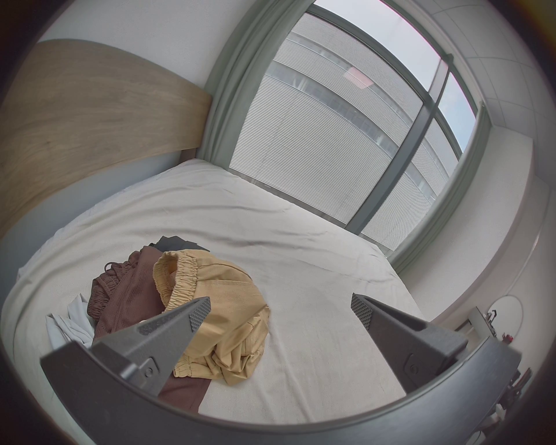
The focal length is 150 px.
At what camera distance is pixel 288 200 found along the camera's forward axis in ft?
4.47

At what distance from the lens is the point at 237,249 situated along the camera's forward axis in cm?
50.6

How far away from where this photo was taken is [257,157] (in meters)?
1.17

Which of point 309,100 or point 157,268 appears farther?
point 309,100

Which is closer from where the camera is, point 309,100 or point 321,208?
point 309,100

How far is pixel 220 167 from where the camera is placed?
108.8 cm

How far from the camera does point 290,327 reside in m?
0.36

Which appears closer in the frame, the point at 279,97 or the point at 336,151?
the point at 279,97

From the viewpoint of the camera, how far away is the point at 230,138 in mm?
974

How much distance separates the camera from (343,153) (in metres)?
1.18

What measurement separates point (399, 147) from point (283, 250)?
155.2 centimetres

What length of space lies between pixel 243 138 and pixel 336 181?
88.5 centimetres

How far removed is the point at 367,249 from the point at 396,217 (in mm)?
583

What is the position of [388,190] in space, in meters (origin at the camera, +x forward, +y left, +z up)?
(1.222, -1.059, 0.303)

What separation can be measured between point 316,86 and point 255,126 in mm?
586

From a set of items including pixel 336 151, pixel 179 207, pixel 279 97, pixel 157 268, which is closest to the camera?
pixel 157 268

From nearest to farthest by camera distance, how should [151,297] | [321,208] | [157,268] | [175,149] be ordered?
[151,297]
[157,268]
[175,149]
[321,208]

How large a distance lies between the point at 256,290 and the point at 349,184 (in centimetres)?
138.6

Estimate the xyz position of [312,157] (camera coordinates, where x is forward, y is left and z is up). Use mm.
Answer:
(1193, -293, 549)

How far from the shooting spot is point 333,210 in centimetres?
146.0

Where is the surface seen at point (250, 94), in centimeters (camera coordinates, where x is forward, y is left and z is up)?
(81.4, 18.2, 86.6)

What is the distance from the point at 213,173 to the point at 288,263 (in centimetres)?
76.4

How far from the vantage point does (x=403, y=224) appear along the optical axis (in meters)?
1.43
